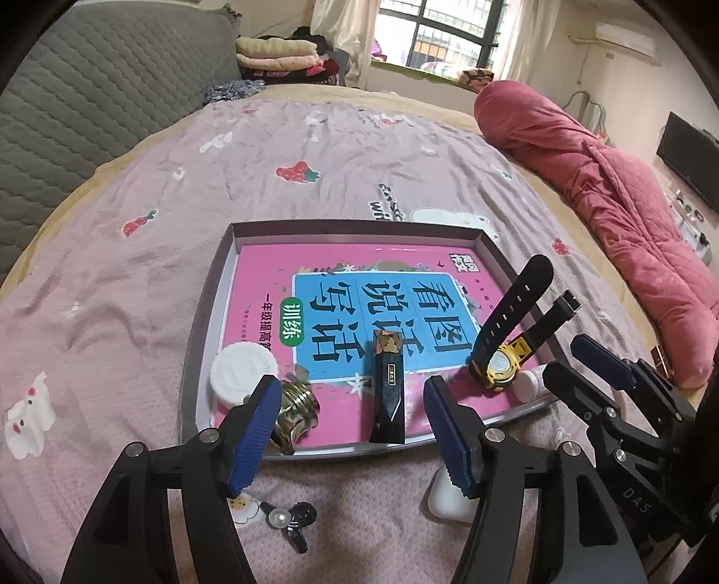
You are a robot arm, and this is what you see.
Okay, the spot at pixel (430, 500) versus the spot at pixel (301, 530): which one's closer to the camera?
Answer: the spot at pixel (301, 530)
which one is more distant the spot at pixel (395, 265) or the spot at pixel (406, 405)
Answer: the spot at pixel (395, 265)
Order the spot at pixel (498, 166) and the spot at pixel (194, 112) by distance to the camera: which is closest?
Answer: the spot at pixel (498, 166)
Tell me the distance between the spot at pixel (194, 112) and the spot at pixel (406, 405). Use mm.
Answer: approx. 1257 millimetres
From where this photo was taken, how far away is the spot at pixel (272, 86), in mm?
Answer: approx. 1142 millimetres
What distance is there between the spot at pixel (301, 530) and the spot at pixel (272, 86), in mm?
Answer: approx. 1777 millimetres
